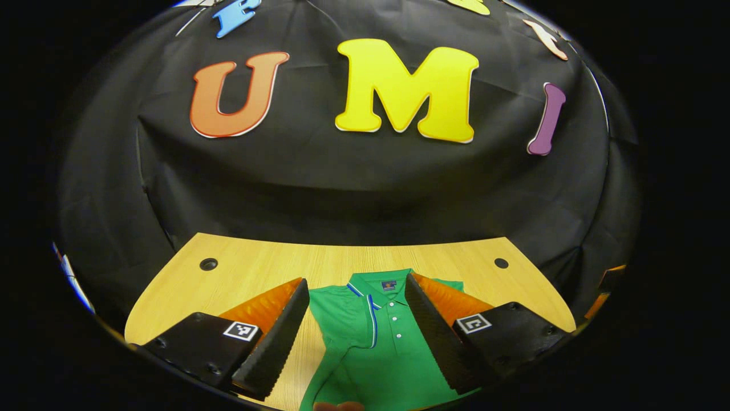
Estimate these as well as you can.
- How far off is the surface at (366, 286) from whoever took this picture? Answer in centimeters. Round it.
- Around 35 centimeters.
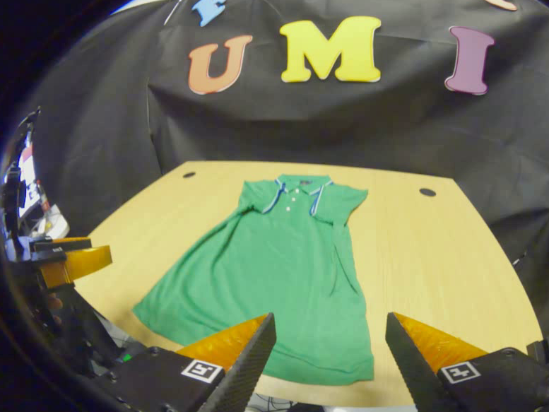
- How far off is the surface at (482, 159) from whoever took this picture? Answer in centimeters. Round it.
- Around 50 centimeters.
